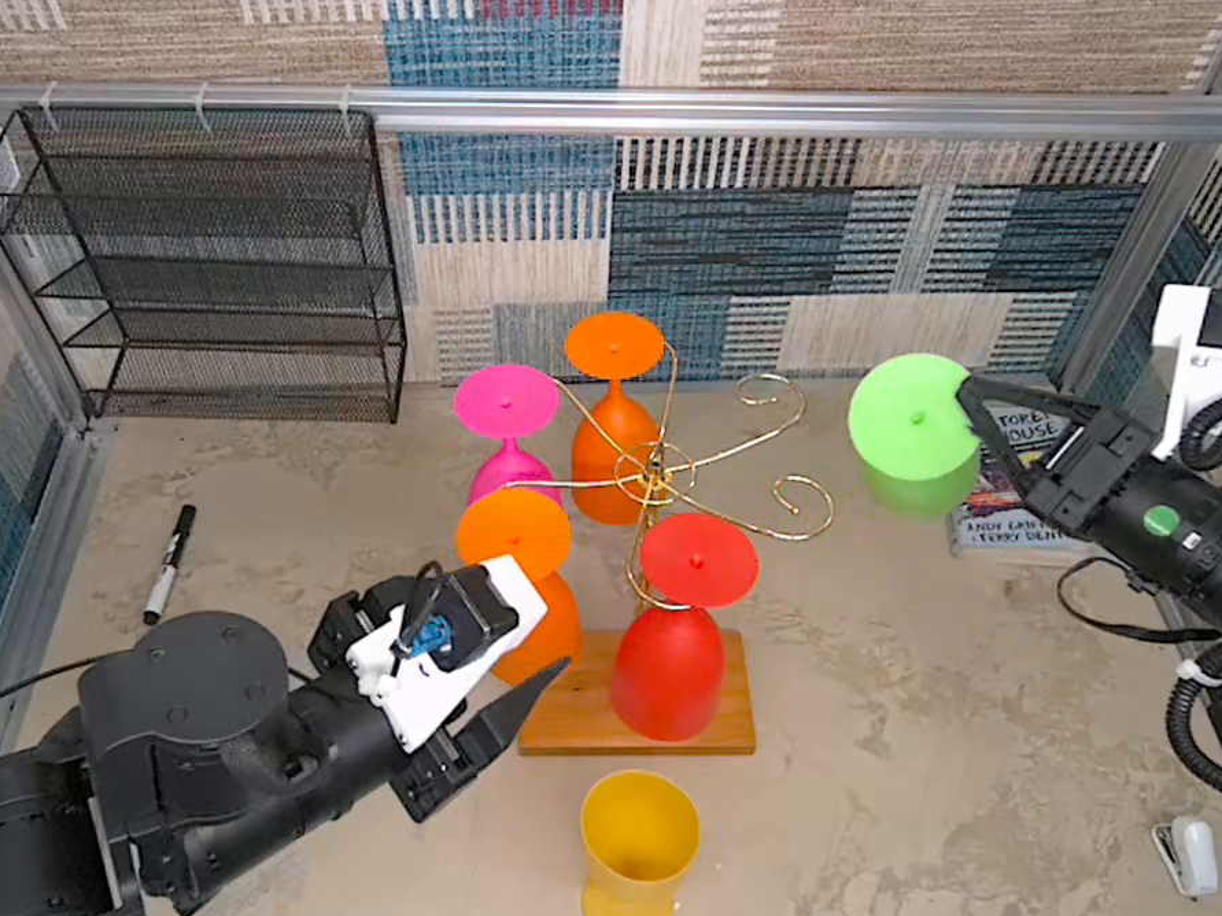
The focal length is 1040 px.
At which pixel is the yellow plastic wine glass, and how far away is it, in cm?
(641, 831), 79.3 cm
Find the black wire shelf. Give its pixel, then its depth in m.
(181, 263), 1.129 m
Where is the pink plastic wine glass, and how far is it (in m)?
(509, 403), 0.754 m
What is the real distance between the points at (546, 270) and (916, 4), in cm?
44.2
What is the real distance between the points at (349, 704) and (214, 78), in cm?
72.4
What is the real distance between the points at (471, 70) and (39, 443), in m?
0.655
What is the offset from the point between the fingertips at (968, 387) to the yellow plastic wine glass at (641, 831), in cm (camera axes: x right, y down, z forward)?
-16.8, 31.9, 19.6
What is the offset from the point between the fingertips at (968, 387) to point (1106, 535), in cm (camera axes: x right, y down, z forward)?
4.6, 8.2, -5.9
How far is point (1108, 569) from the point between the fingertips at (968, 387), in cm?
12.4
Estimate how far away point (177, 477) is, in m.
1.159
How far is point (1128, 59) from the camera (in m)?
0.971
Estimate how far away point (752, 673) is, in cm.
98.3
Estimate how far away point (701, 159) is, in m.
1.051
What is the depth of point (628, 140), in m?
1.034
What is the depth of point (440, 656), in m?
0.405
